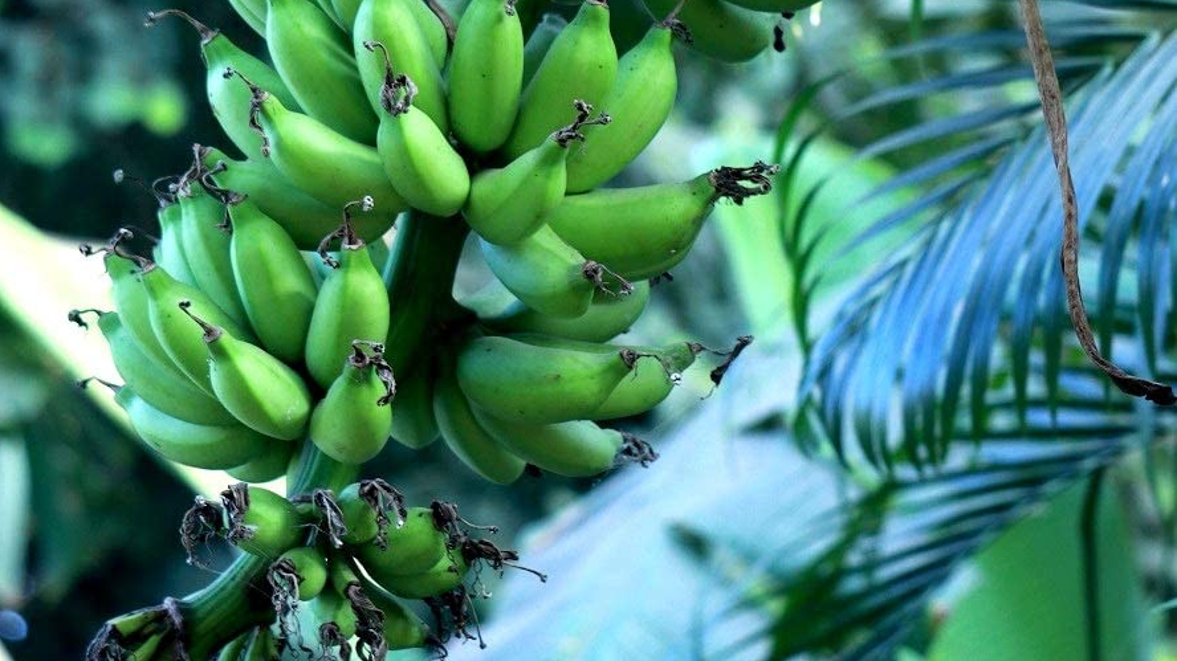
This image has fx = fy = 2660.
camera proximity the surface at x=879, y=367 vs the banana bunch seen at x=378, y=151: banana bunch seen at x=378, y=151
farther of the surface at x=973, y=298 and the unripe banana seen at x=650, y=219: surface at x=973, y=298
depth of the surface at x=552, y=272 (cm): 123.5
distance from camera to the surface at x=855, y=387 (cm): 164.4
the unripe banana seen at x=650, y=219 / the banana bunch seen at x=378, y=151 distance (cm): 13.3
